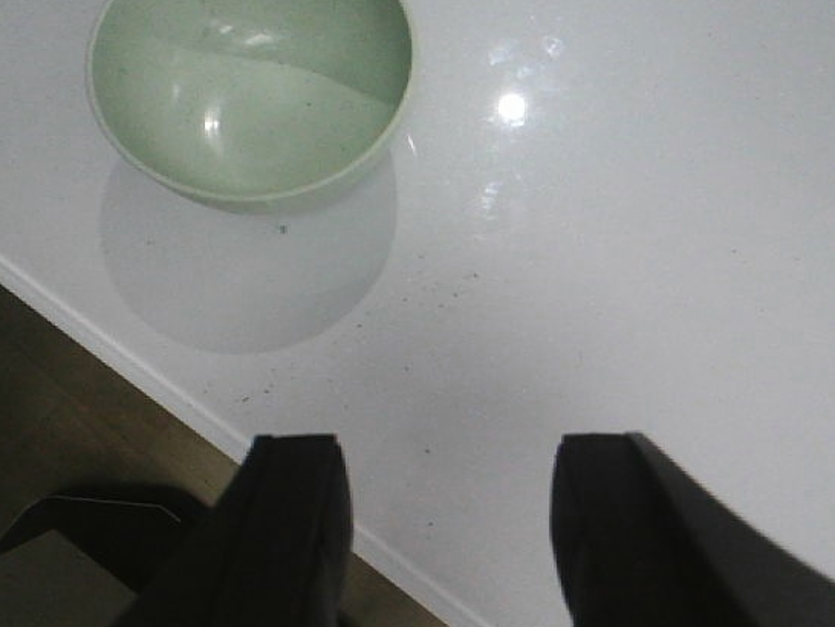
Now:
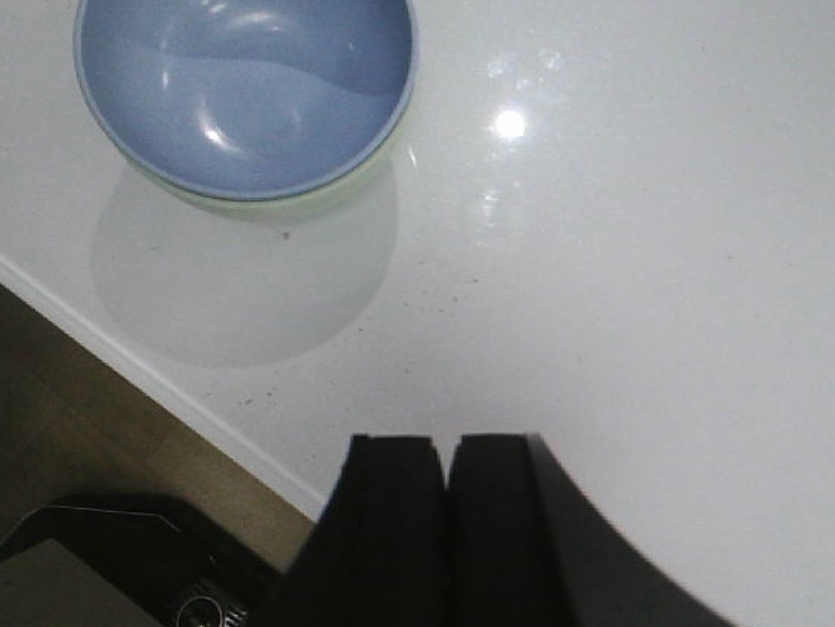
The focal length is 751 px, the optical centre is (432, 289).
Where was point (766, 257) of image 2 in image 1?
[772, 250]
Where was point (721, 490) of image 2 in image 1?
[724, 487]
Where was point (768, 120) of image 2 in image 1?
[774, 109]
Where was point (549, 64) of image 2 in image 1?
[550, 51]
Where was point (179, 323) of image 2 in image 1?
[175, 319]
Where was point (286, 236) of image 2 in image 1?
[283, 229]
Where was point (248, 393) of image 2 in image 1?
[245, 390]
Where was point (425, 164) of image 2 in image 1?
[425, 156]
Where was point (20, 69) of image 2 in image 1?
[11, 59]
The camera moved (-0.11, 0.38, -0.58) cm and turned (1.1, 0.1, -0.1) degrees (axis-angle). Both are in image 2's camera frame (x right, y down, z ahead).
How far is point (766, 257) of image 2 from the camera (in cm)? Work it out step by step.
Same point in image 1: (772, 250)
Lens distortion: small
Without the rotation = (772, 250) rotated by (-1.1, -0.1, 0.1) degrees = (770, 265)
Disparity in y = 265 − 257 = 8 px, too small to triangulate
Estimated depth ≈ 36.1 cm
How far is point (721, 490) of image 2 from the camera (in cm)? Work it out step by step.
Same point in image 1: (724, 487)
Lens distortion: small
Without the rotation = (724, 487) rotated by (-1.1, -0.1, 0.1) degrees = (724, 503)
Disparity in y = 503 − 490 = 13 px
Pixels from centre = 503 − 289 = 214 px
Depth = (focal length × move down − pixels from centre × move ahead) ÷ disparity = (751 × 0.38 − 214 × (-0.58)) ÷ 13 = (285.38 − (-124.12)) ÷ 13 = 409.5 ÷ 13 = 31.5 cm
